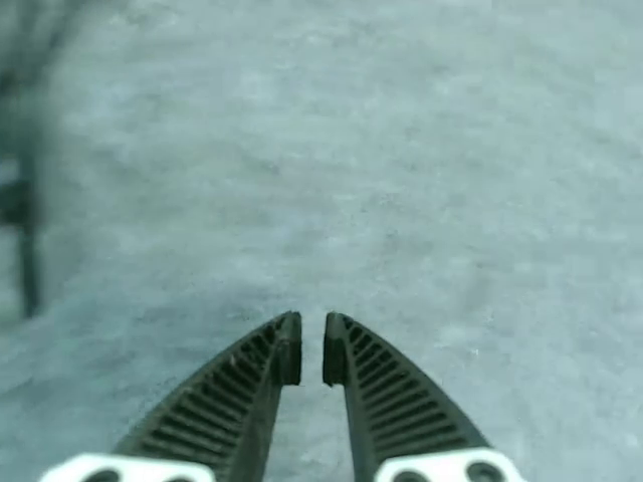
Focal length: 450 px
The depth of pixel 498,368 is 0.15 meters.
Pixel 162,99 is at a depth of 0.16 meters.
The camera is separated from pixel 597,342 by 0.15 meters.
A string stretched from pixel 498,368 to pixel 34,412 would measure 0.14 meters.
A straight line from pixel 10,421 to pixel 316,111 would be 0.14 meters long.
